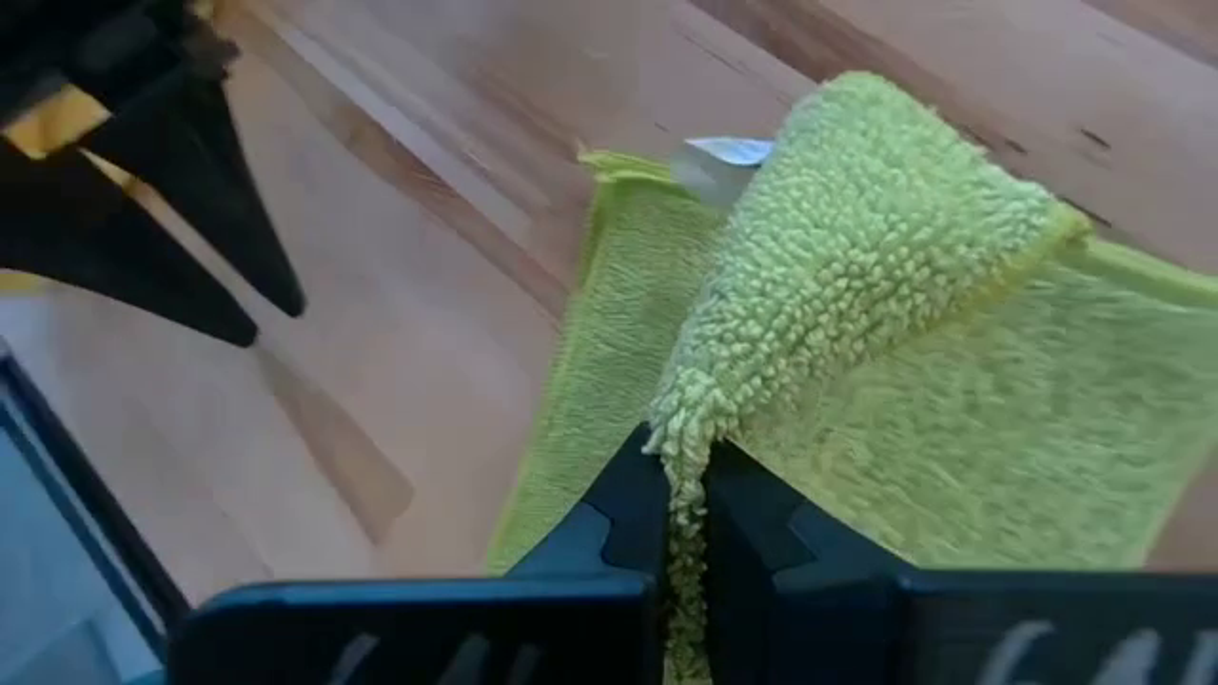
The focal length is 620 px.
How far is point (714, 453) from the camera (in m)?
0.090
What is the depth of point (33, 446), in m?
0.317
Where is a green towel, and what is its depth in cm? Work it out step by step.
Position in the image: (948, 358)
Endpoints: (534, 440), (1178, 270)
Apparent size = √((1178 − 534)² + (440 − 270)²) = 666 px
Real size ≈ 16.8 cm
Depth = focal length × real size / apparent size = 620 × 16.8 / 666 = 15.6 cm
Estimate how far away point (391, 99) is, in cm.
21.7
